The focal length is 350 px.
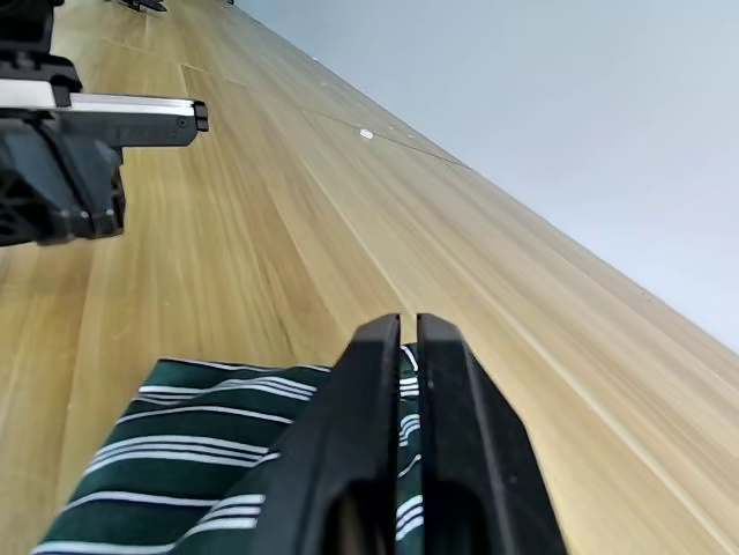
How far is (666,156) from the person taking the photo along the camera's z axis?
561 millimetres

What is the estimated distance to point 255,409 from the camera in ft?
0.534

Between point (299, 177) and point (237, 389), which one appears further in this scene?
point (299, 177)

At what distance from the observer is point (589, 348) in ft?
1.238

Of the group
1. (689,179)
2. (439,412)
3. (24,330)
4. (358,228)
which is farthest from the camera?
(689,179)

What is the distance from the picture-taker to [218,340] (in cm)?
20.9

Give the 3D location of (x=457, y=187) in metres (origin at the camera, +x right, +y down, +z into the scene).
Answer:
(0.148, -0.205, 0.656)

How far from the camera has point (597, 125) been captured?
613 millimetres

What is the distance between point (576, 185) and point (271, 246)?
1.957 ft

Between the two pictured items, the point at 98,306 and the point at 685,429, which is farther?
the point at 685,429

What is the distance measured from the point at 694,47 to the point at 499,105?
0.307 m

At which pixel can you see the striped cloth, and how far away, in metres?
[196,463], 0.139 metres

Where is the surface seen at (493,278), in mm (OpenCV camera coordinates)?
(136, -23, 415)

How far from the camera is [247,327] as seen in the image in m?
0.224

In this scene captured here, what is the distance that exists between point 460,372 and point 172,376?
0.495 feet

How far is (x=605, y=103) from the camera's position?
60.1 centimetres

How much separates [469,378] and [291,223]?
29.7 cm

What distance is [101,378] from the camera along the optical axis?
165 millimetres
